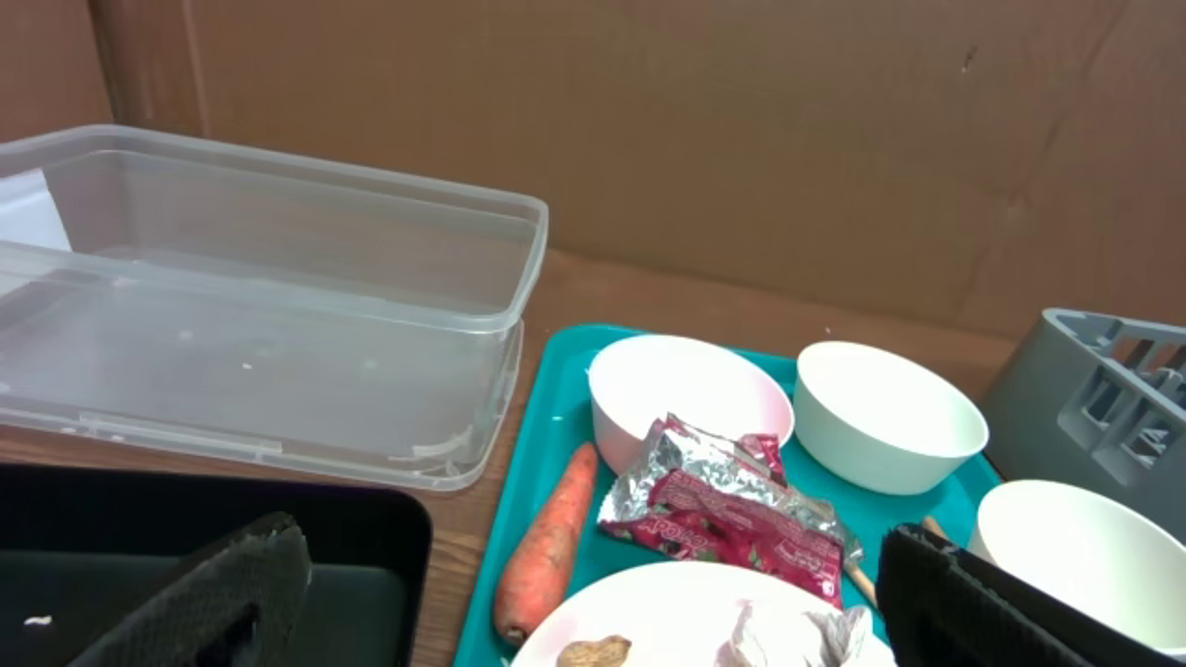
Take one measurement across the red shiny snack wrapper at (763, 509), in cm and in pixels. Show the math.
True size ≈ 11.0 cm
Edges: (631, 469), (851, 536)
Size in pixels = sqrt((851 - 631)^2 + (536 - 469)^2) = 230 px
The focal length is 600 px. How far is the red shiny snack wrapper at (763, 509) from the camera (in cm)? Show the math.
Distance from the camera = focal length * true size / size in pixels = 600 * 11.0 / 230 = 28.7 cm
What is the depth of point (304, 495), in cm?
25.1
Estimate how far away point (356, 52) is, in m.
0.56
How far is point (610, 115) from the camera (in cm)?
55.6
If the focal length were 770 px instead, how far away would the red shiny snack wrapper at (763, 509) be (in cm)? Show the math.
Distance from the camera = focal length * true size / size in pixels = 770 * 11.0 / 230 = 36.8 cm
